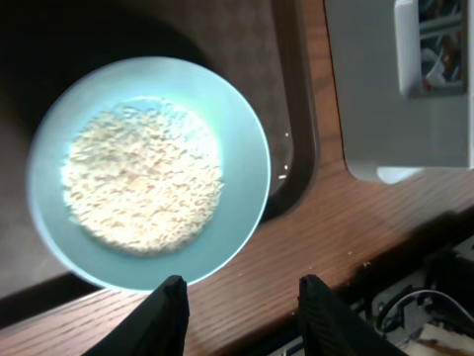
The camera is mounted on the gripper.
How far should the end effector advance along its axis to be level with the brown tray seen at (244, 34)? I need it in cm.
16.4 cm
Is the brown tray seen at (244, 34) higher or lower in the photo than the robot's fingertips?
higher
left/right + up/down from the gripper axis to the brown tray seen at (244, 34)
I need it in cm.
0.4 cm to the right, 6.5 cm up
